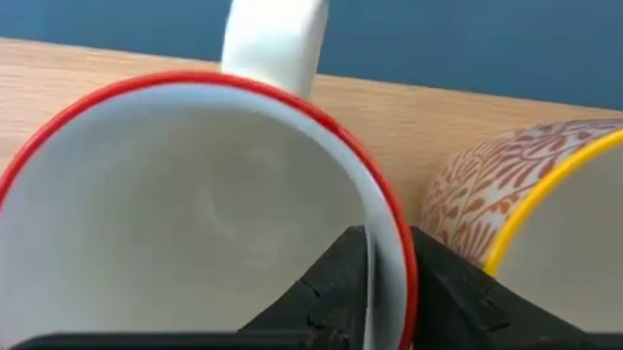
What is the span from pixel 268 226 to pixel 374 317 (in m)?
0.074

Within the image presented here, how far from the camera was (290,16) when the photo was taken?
0.099 metres

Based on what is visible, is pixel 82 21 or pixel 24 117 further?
pixel 82 21

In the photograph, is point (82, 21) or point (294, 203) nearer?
point (294, 203)

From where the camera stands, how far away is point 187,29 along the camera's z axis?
22.8cm

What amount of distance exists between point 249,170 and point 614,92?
0.207m

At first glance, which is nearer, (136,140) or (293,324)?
(293,324)

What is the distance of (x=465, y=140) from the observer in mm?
184

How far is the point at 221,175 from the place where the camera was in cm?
15.3

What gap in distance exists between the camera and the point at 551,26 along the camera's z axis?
22.0cm

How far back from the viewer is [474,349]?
0.059 m

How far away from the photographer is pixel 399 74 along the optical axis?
22.7 cm

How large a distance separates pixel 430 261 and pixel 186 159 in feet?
0.284

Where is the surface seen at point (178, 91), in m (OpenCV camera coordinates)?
(-0.029, -0.019, 0.097)

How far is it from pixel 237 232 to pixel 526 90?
0.568ft

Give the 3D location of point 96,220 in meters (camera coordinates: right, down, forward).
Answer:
(-0.058, 0.012, 0.120)

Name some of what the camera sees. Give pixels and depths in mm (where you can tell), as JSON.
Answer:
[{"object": "yellow-rimmed patterned mug", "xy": [605, 219]}, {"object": "red-rimmed white mug", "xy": [190, 213], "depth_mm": 149}]

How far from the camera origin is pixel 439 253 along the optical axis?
0.086 meters
